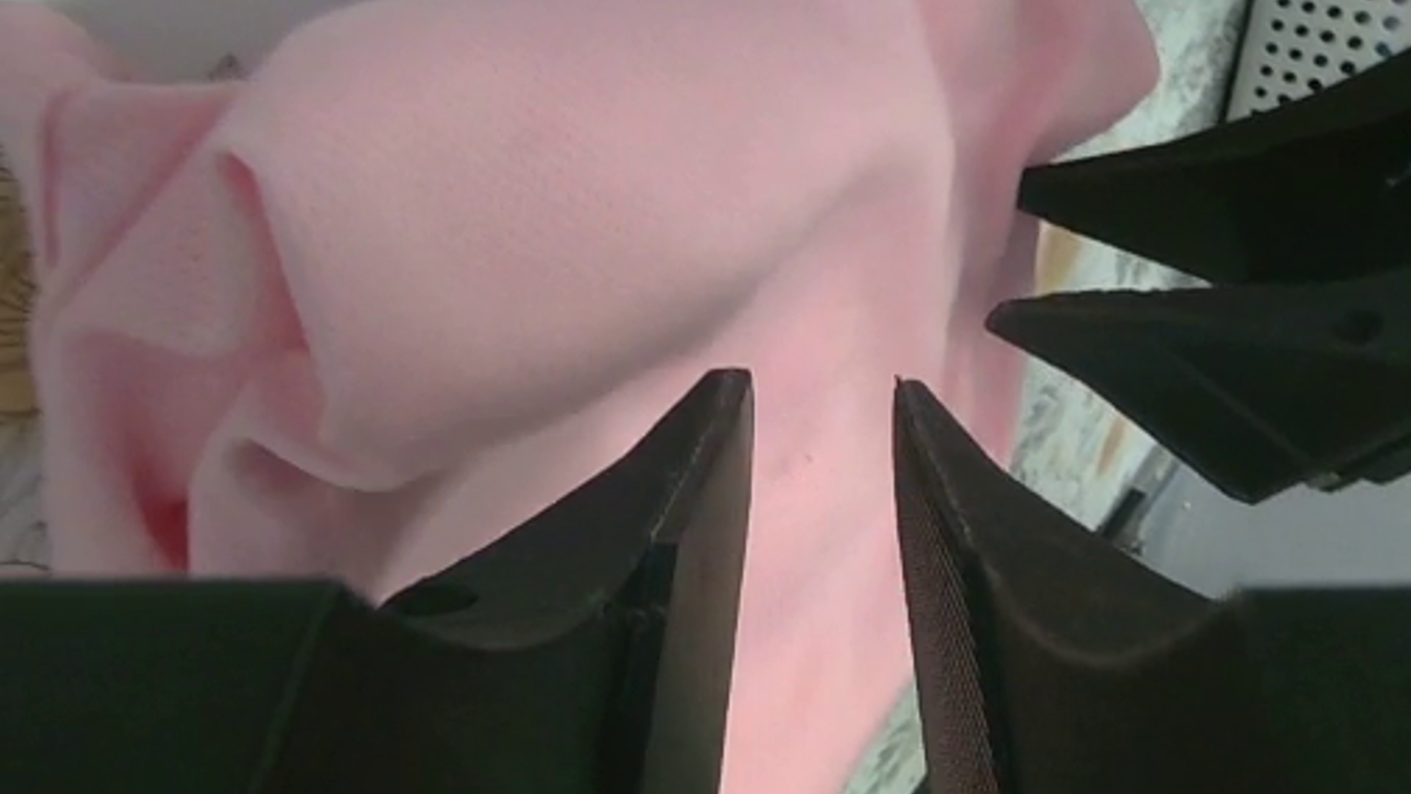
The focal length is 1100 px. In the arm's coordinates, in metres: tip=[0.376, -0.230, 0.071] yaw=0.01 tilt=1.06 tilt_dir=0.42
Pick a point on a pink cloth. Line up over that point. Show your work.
Pink cloth: pixel (373, 292)
Spot straight below the gripper: (535, 293)
Error right in the image ~ -0.051 m
Error up in the image ~ 0.039 m
Image right, in the arm's axes = (cos(yaw), sin(yaw)) = (cos(0.01), sin(0.01)) = (1.000, 0.010)
Image up, in the arm's axes = (-sin(yaw), cos(yaw)) = (-0.010, 1.000)
Move = error right * image right + error up * image up = -0.051 * (1.000, 0.010) + 0.039 * (-0.010, 1.000) = (-0.051, 0.038) m
Goal = tip + move = (0.376, -0.230) + (-0.051, 0.038) = (0.325, -0.192) m
Length of the move = sqrt((-0.051)**2 + 0.038**2) = 0.064 m
Lined up already (within 0.02 m)? 0.064 >= 0.02, so no
